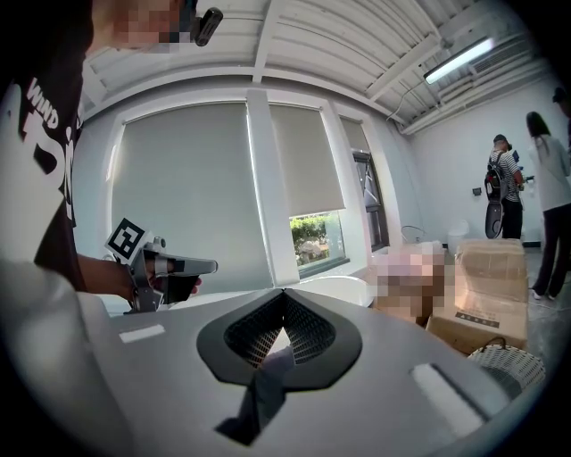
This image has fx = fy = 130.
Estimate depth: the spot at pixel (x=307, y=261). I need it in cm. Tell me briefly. About 152.3 cm from the camera.
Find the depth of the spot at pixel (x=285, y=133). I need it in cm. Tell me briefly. The depth is 133.4 cm.
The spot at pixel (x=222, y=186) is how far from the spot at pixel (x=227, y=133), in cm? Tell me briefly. I'd say 58.0 cm.
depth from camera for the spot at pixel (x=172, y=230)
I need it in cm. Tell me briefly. 95.5 cm, roughly.
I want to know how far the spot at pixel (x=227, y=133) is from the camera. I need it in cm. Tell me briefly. Around 115.6 cm.
